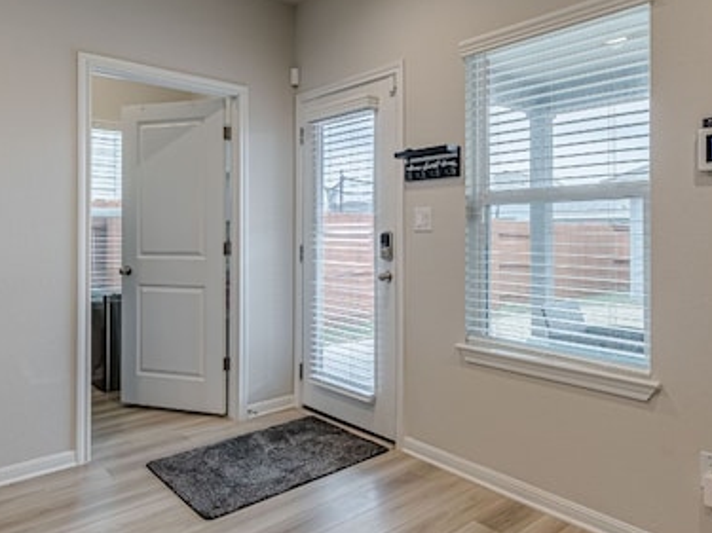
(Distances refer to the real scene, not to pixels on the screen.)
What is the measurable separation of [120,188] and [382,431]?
113 inches

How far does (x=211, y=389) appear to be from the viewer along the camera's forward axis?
3777mm

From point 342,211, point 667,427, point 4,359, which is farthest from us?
point 342,211

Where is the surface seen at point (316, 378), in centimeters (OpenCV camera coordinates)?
(-25, 74, 376)

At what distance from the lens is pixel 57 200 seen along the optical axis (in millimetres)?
2996

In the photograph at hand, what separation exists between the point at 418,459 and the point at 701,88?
7.30 feet

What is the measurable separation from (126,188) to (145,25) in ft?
4.18

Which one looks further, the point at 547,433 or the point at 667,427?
the point at 547,433

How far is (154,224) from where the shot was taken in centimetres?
392

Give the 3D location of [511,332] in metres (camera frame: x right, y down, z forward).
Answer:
(0.74, 0.31, 2.54)

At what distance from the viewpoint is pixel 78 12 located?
298cm

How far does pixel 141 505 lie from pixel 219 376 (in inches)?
46.2

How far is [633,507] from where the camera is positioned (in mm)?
2103

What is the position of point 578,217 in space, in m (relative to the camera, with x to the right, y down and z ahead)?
(0.95, -0.21, 2.24)

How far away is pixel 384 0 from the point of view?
3.08 m

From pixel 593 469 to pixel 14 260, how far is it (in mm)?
2877

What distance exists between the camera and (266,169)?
3.75 metres

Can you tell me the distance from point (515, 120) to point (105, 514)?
2.52 m

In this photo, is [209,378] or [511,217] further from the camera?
[209,378]

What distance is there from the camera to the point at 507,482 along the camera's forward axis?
101 inches

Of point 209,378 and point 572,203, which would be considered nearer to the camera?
point 572,203

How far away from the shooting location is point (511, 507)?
246 cm

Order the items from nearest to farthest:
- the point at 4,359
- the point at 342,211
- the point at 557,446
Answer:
the point at 557,446 < the point at 4,359 < the point at 342,211
